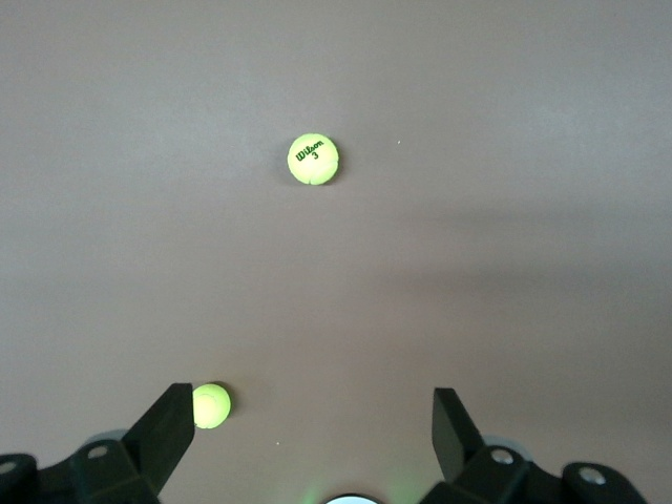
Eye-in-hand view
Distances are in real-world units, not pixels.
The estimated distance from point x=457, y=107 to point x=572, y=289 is 32.4 centimetres.
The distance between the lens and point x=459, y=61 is 55.4 centimetres.
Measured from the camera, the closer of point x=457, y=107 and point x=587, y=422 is point x=457, y=107.
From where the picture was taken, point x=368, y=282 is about 62.6 centimetres away.
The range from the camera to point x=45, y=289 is 65.0 centimetres.
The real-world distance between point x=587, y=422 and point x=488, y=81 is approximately 56.0 centimetres.
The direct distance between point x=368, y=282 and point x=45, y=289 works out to 51.8 centimetres.
